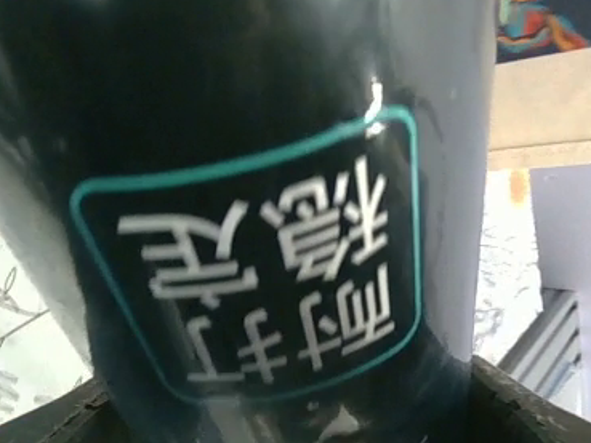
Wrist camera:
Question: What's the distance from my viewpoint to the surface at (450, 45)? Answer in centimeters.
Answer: I'd estimate 6.4 centimetres.

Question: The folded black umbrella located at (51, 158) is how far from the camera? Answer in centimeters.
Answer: This photo doesn't show any folded black umbrella.

